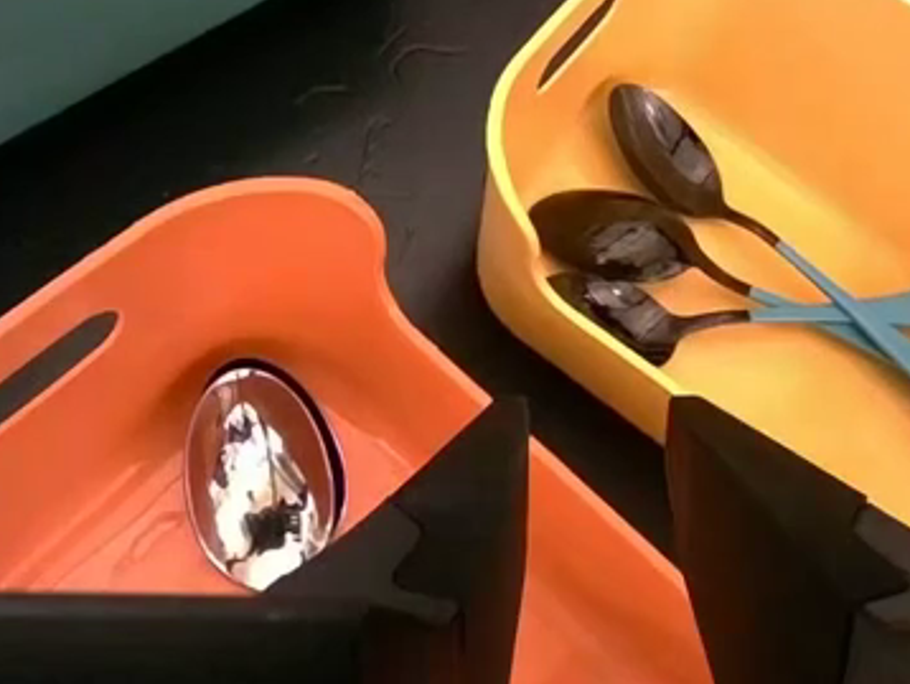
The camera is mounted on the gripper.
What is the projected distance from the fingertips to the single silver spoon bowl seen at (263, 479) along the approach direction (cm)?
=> ~7.2 centimeters
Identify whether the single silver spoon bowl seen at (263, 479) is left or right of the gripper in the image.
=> left
